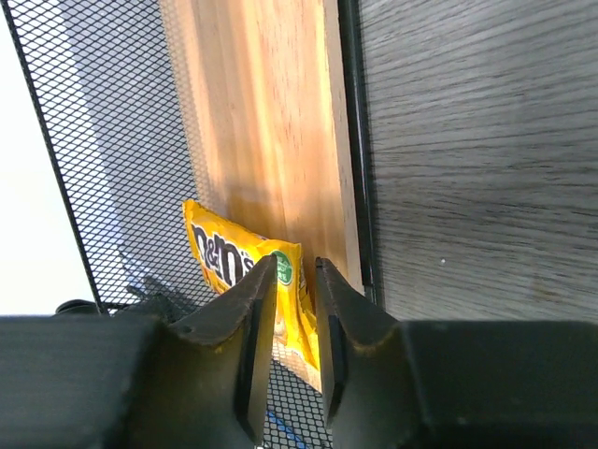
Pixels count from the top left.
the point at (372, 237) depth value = 154 mm
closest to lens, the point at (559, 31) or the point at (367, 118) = The point at (559, 31)
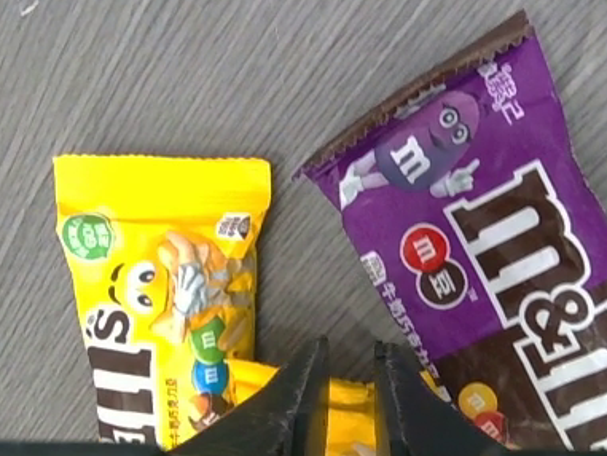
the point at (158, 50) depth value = 185 mm
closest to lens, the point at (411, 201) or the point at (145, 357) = The point at (411, 201)
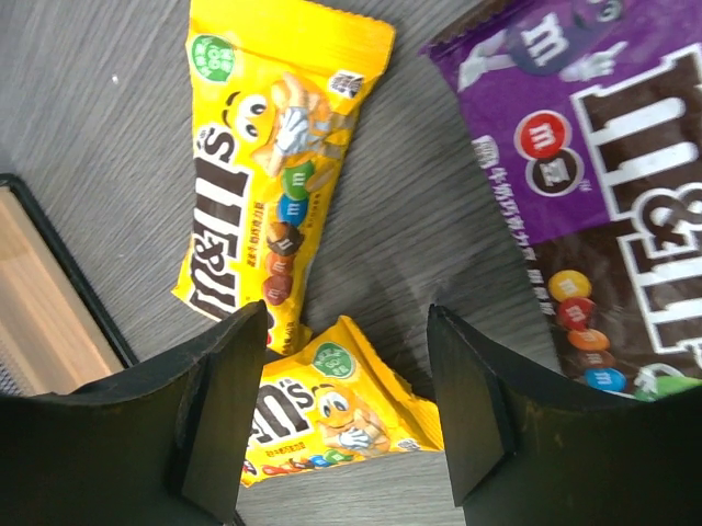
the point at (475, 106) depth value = 105 mm
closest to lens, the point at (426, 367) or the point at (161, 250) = The point at (426, 367)
